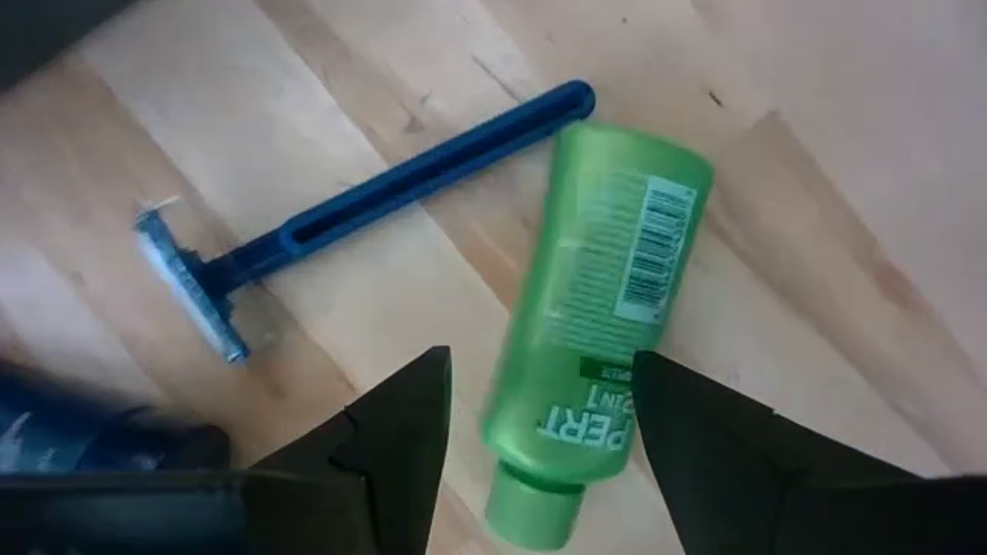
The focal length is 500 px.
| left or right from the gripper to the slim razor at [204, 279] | Left |
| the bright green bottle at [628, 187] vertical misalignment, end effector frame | 0.04 m up |
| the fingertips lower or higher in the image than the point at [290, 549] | Higher |
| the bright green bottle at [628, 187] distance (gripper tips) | 0.04 m |
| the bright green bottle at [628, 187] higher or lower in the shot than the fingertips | Higher |
